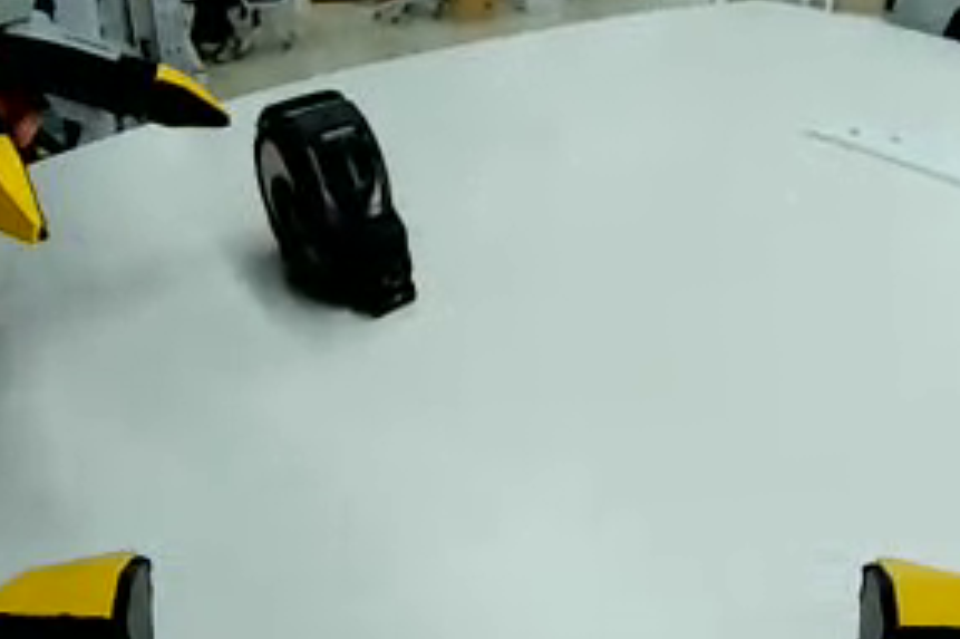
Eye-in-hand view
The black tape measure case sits 30.2 cm from the camera.
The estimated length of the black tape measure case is 9.9 cm.
